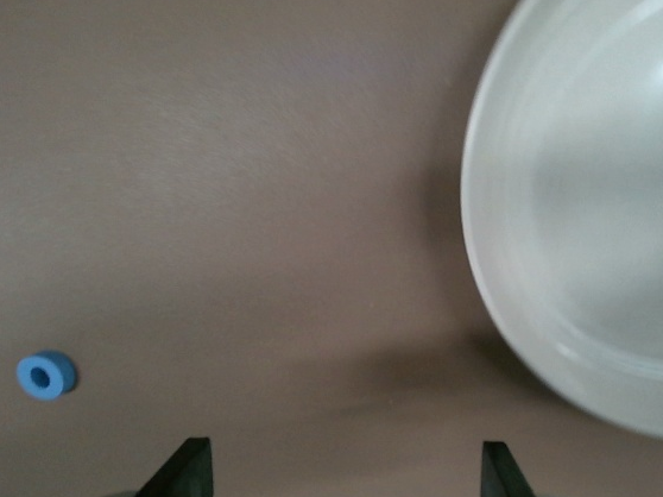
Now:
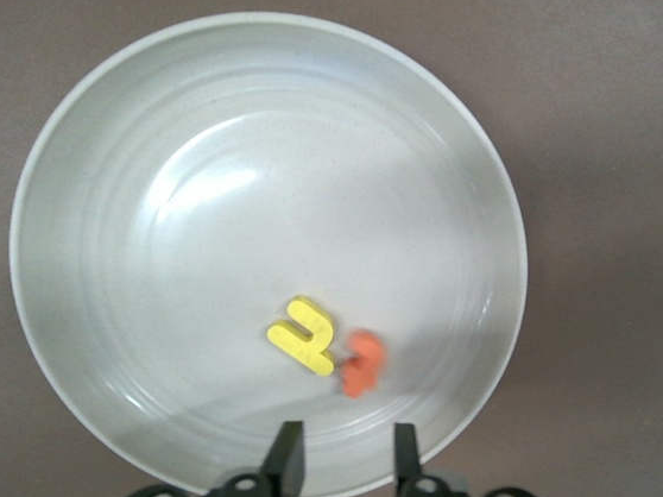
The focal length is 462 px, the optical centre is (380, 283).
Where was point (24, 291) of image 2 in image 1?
[465, 178]
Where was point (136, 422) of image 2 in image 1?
[536, 336]
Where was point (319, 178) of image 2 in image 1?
out of view
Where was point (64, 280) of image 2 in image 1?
[493, 170]
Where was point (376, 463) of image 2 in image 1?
out of view
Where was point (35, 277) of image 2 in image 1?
[475, 164]
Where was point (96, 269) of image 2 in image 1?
[518, 161]
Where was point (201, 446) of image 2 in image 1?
[594, 368]
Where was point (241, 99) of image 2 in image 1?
out of view
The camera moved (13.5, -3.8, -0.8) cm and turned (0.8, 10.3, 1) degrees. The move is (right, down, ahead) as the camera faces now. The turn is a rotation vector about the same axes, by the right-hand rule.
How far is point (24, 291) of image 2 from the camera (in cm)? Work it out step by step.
In image 1: (465, 178)
Lens distortion: small
Corrected for the turn = (465, 178) rotated by (-0.8, -10.3, -1) degrees = (379, 186)
Parallax in x = 379 - 24 = 355 px
Pixels from centre = 379 - 380 = -1 px
Depth = (focal length · move right - pixels from centre · move ahead) / parallax = (462 · 13.5 - (-1) · (-0.8)) / 355 = (6237 - 0.8) / 355 = 6236.2 / 355 = 17.6 cm
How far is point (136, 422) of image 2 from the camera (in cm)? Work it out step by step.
In image 1: (536, 336)
Lens distortion: small
Corrected for the turn = (536, 336) rotated by (-0.8, -10.3, -1) degrees = (449, 338)
Parallax in x = 449 - 136 = 313 px
Pixels from centre = 449 - 380 = 69 px
Depth = (focal length · move right - pixels from centre · move ahead) / parallax = (462 · 13.5 - 69 · (-0.8)) / 313 = (6237 - (-55.2)) / 313 = 6292.2 / 313 = 20.1 cm
